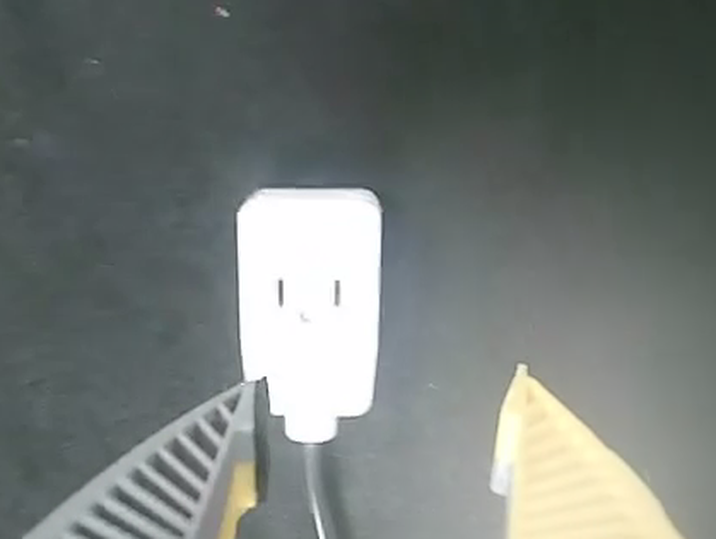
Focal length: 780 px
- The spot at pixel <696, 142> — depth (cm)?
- approx. 18 cm
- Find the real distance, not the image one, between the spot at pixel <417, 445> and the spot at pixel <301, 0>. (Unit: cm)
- approx. 11 cm
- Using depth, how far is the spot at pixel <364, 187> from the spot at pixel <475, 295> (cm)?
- approx. 4 cm
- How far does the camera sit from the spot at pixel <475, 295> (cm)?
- approx. 18 cm
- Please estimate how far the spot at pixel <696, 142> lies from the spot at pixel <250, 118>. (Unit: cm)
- approx. 10 cm
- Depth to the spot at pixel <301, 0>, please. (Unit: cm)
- approx. 17 cm
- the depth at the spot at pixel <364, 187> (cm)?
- approx. 18 cm
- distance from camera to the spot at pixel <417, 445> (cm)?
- approx. 19 cm
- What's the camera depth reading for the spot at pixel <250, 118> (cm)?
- approx. 18 cm
